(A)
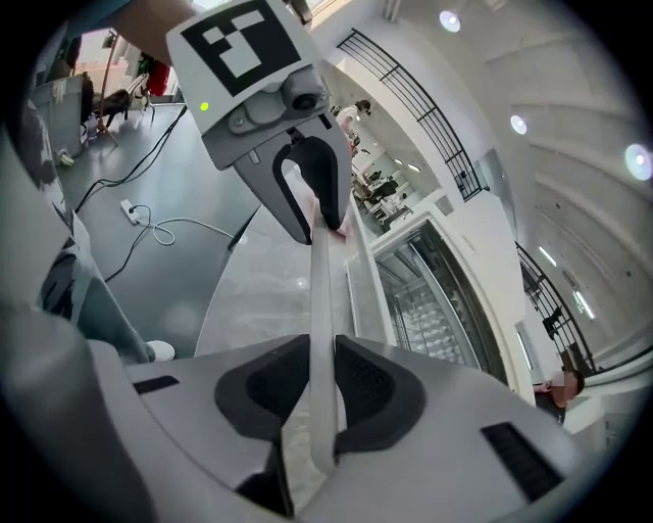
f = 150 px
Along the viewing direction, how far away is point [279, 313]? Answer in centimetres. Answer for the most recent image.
It's 23.1 centimeters away.
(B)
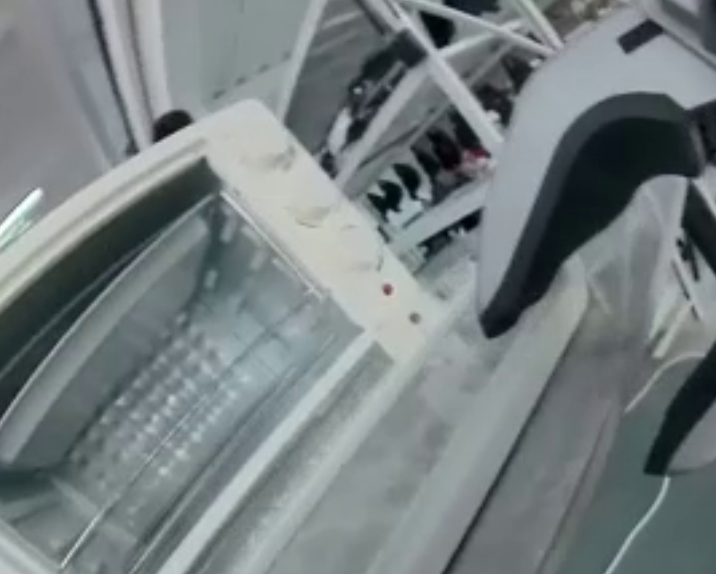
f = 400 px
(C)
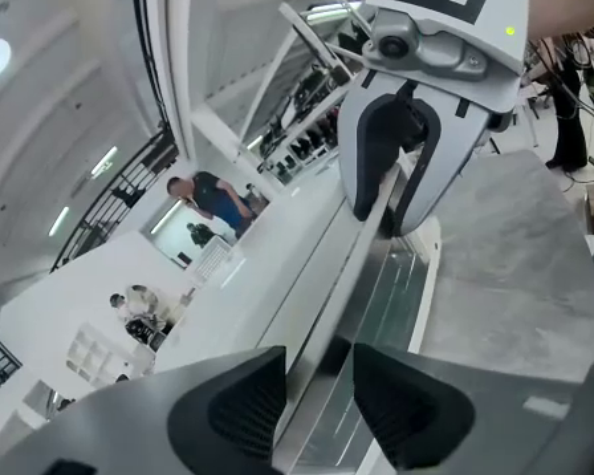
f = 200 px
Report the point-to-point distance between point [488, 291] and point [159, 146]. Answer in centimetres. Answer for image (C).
About 579.6 centimeters apart.
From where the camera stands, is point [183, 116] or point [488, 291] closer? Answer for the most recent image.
Pretty sure it's point [488, 291].
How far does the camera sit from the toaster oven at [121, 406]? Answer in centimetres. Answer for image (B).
That's 48.3 centimeters.
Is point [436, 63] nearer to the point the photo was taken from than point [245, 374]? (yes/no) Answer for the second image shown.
No.
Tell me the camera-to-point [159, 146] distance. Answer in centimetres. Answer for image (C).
It's 416.8 centimeters away.
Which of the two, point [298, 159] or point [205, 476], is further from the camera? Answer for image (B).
Point [205, 476] is farther.
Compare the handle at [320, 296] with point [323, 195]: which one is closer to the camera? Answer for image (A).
The handle at [320, 296], I think.
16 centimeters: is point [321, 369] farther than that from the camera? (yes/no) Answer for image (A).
No.
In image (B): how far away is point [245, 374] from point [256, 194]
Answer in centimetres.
Roughly 27.0 centimeters.
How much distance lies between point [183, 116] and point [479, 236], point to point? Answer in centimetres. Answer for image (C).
Roughly 332.3 centimeters.
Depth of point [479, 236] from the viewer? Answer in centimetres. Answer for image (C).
That's 28.4 centimeters.
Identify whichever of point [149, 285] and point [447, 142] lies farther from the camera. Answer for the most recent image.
The farther one is point [149, 285].
